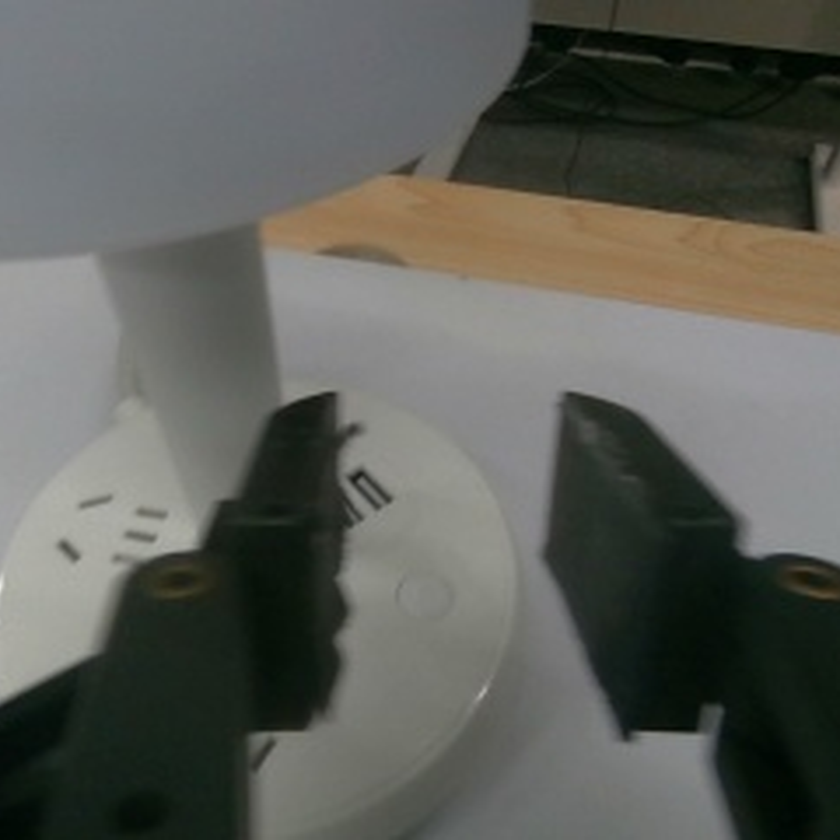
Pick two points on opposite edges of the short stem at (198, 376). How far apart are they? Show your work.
Physical size ≈ 2.2 cm
Endpoints: (142, 388), (279, 360)
Apparent size = √((279 − 142)² + (388 − 360)²) = 140 px
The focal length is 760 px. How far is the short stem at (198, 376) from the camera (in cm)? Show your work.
Depth = focal length × physical size / apparent size = 760 × 2.2 / 140 = 11.9 cm
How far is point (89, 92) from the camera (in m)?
0.062
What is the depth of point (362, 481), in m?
0.184
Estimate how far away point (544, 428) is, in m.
0.240
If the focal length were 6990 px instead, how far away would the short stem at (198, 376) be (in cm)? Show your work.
Depth = focal length × physical size / apparent size = 6990 × 2.2 / 140 = 109.8 cm
